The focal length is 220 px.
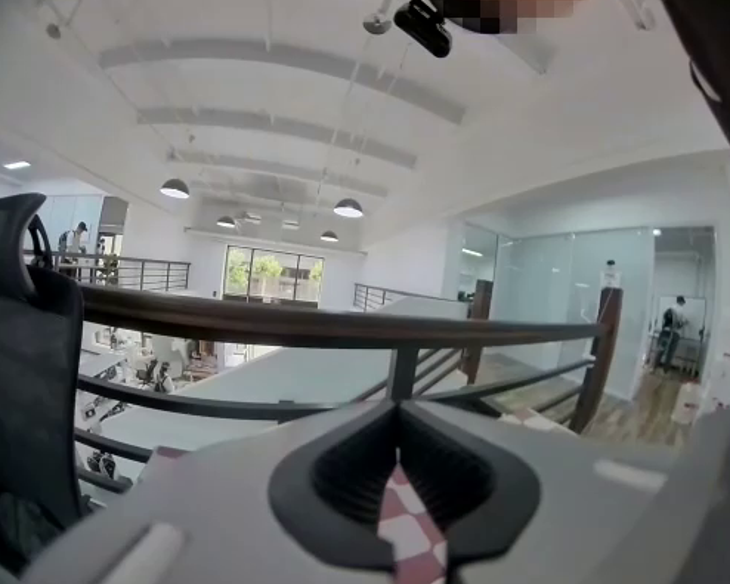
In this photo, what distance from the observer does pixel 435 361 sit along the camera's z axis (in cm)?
231.7

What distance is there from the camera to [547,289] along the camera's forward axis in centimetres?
307.2

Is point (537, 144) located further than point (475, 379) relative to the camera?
No

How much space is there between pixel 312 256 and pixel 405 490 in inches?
245.59

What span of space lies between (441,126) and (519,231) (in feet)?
7.74

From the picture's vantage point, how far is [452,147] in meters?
2.98

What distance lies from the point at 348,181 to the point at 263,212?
100.86 inches

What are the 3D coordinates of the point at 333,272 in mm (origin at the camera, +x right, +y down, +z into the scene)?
(-893, -538, 6243)

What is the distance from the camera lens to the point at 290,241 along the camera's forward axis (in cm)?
601.4

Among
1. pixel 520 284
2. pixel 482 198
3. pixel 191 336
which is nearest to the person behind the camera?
pixel 191 336

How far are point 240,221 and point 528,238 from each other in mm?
6891

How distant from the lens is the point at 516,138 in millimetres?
1848

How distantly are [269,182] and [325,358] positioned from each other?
5.17 meters

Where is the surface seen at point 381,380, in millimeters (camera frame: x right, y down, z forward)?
(155, 861, 2073)

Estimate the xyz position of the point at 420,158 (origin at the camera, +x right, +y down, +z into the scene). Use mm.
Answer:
(1057, -2666, 3962)

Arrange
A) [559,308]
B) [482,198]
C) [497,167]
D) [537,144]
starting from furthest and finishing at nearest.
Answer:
[559,308], [482,198], [497,167], [537,144]

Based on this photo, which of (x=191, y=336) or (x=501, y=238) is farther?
(x=501, y=238)

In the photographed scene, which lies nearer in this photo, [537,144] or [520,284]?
[537,144]

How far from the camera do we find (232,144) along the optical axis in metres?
3.77

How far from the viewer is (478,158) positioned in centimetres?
244.9

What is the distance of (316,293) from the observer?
628.5 centimetres

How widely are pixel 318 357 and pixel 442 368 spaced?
4.620ft

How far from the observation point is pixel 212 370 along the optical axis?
5058mm
